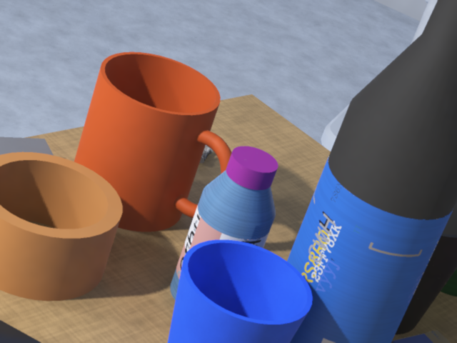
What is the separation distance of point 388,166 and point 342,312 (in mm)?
96

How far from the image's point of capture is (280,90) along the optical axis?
3.007 meters

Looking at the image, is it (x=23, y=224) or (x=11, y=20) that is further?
(x=11, y=20)

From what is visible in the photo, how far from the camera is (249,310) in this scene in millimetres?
718

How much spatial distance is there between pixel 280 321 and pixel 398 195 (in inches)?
3.62

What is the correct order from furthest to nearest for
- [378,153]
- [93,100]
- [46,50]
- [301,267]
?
[46,50] → [93,100] → [301,267] → [378,153]

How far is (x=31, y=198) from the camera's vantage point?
0.812 m

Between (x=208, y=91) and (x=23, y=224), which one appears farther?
(x=208, y=91)

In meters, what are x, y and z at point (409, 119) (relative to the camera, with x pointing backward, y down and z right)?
(-0.643, -0.027, 0.095)

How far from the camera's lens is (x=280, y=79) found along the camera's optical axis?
306.1 centimetres

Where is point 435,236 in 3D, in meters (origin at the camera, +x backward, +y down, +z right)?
(-0.682, 0.036, 0.115)

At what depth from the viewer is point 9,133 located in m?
2.443

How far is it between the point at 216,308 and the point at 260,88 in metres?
2.357

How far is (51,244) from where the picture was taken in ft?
2.400

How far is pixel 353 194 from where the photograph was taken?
0.666 metres

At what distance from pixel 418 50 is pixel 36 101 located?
6.593 feet

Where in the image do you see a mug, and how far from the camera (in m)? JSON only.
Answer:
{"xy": [150, 136], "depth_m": 0.812}

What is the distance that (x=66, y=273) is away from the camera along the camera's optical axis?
0.747 m
